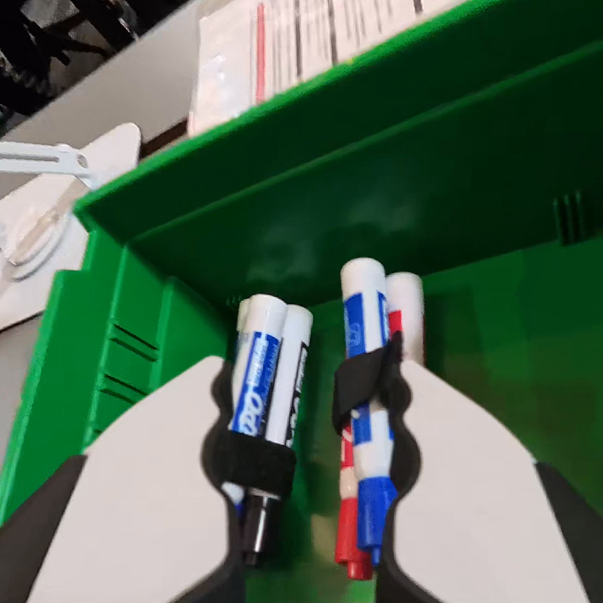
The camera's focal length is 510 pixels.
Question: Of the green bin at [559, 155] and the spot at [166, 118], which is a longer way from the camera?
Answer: The spot at [166, 118]

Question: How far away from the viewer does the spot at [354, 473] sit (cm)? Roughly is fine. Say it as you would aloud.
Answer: Seventeen centimetres

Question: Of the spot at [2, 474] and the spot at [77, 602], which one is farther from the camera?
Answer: The spot at [2, 474]

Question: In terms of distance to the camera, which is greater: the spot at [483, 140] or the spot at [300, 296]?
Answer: The spot at [300, 296]

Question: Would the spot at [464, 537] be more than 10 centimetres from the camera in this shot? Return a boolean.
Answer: False

